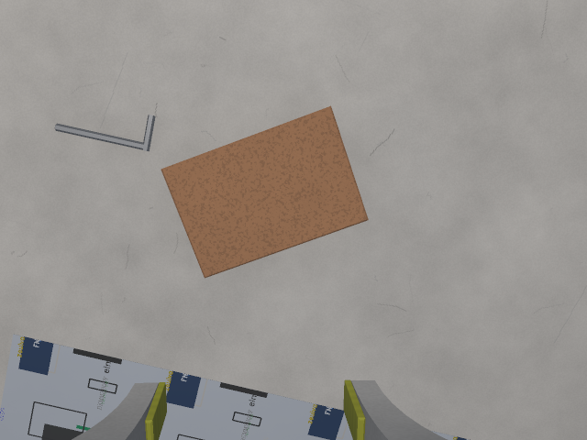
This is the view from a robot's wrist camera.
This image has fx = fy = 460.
**Looking at this photo, what's the depth of the box seen at <266, 192>? (Unit: metres)**
0.214 m.

**Estimate the camera's range to the hex key seen at <113, 138>. (Unit: metres)**
0.230 m.

**i need the depth for the point at <243, 313>
(Unit: metres)**
0.255 m.

**Checking: how far is the point at <98, 198> from my camera right now? (Unit: metres)**
0.238 m.

**The point at <3, 39> nearer to the lens than the point at <525, 350>? Yes or no?**
Yes.

**In this picture, how far from the camera is the point at <135, 235>? (Unit: metres)**
0.243 m.

**How far away from the viewer does the point at <360, 232> sit? (Unit: metres)**
0.253 m.

